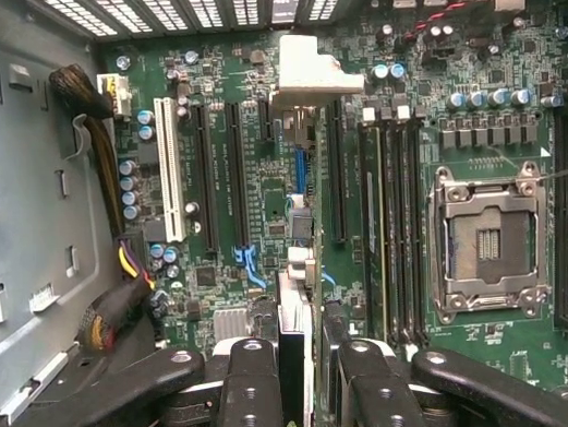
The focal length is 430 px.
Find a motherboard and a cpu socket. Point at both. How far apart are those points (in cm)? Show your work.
Motherboard: pixel (463, 242), depth ≈ 27.2 cm
Cpu socket: pixel (487, 222), depth ≈ 27.1 cm
Offset in the image plane ≈ 2.0 cm
Depth offset = 27.2 − 27.1 = 0.1 cm
Straight-line distance = √(offset in the image plane² + depth offset²) = √(2.0² + 0.1²) = 2.0 cm
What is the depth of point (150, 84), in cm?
26.2
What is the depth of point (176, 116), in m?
0.261
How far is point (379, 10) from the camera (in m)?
0.257
